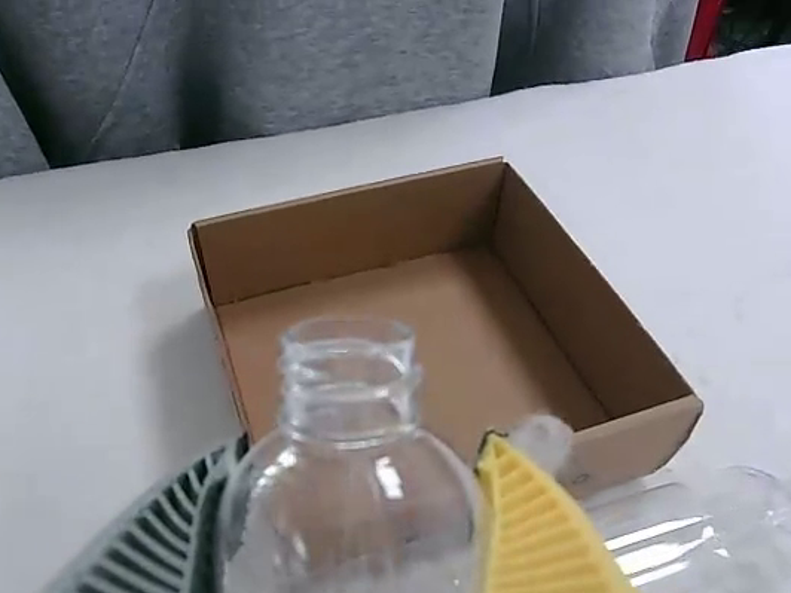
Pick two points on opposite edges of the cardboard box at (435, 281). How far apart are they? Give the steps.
Physical size ≈ 14.0 cm
Opposite edges: (413, 176), (472, 449)
Size in pixels = √((472 - 413)² + (449 - 176)²) = 279 px
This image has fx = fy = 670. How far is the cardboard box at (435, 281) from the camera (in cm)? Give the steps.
Depth = focal length × physical size / size in pixels = 670 × 14.0 / 279 = 33.6 cm
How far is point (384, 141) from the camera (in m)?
0.45
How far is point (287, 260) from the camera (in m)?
0.36
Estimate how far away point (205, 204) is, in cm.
41.8
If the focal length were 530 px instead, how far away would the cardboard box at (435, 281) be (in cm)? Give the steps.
Depth = focal length × physical size / size in pixels = 530 × 14.0 / 279 = 26.6 cm
